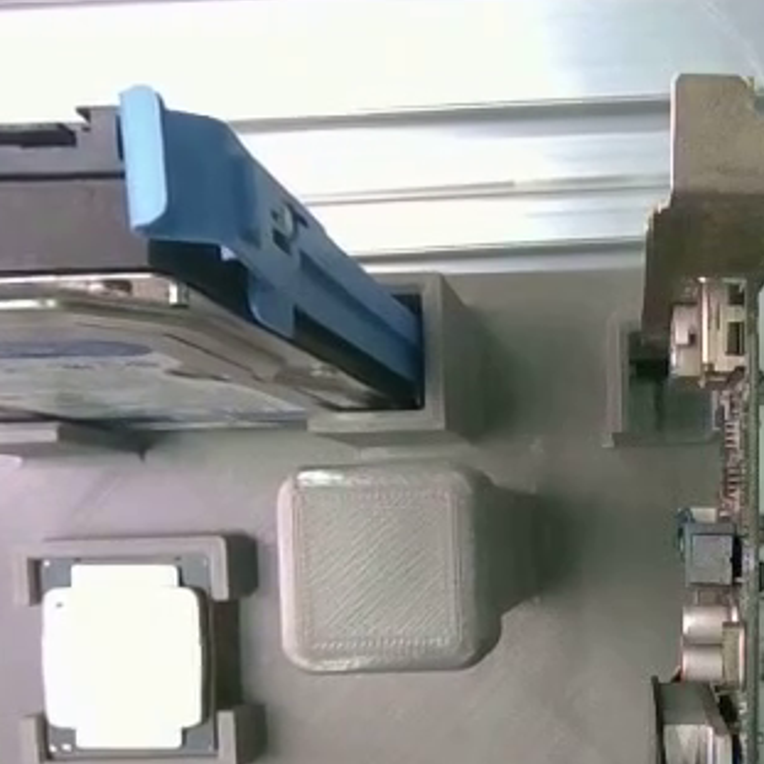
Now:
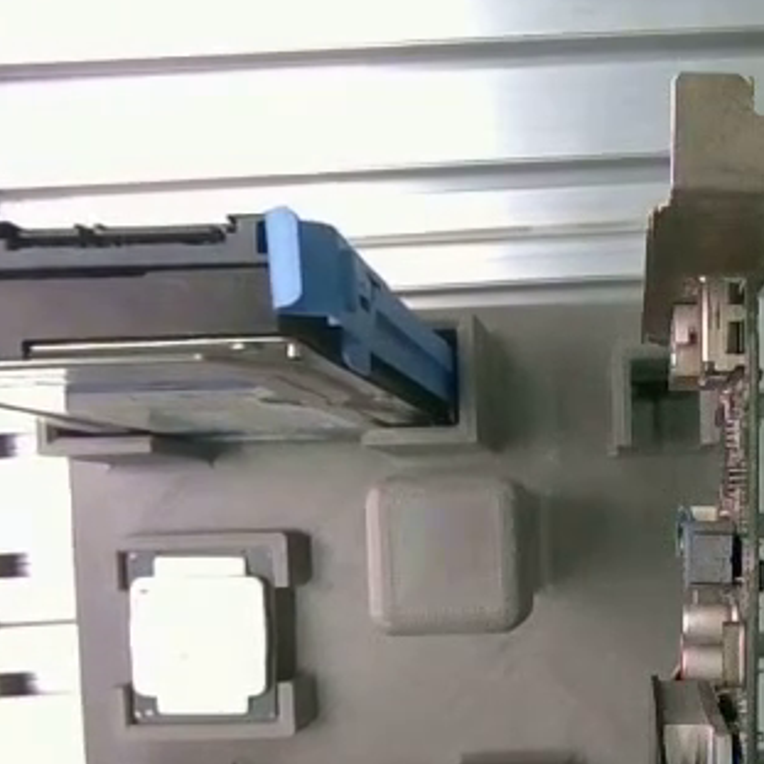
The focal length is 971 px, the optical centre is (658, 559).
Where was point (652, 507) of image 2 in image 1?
[650, 506]
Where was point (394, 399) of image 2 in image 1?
[339, 374]
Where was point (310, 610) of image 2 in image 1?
[256, 626]
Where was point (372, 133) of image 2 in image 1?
[329, 74]
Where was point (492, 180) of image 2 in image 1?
[468, 128]
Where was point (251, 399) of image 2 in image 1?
[155, 370]
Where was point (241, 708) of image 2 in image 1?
[175, 741]
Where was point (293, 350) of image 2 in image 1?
[176, 294]
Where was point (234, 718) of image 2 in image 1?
[166, 753]
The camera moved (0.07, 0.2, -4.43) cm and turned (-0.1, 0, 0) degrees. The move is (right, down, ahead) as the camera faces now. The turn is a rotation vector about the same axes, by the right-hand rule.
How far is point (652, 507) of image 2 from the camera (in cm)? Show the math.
Match in image 1: (650, 506)
Lens distortion: small
Without the rotation = (650, 506) rotated by (0.1, 0, 0) degrees = (650, 504)
Shift in y = 504 - 507 = -3 px, too small to triangulate
Depth by eye ≈ 31.8 cm
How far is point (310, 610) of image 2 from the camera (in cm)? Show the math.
Match in image 1: (256, 626)
Lens distortion: small
Without the rotation = (256, 626) rotated by (0.1, 0, 0) degrees = (256, 624)
Shift in x = 256 - 310 = -54 px
Pixels from centre = 256 - 658 = -402 px
Depth = (focal length · move right - pixels from centre · move ahead) / shift = (971 · 0.07 - (-402) · (-4.43)) / (-54) = (67.97 - 1780.86) / (-54) = -1712.89 / (-54) = 31.7 cm
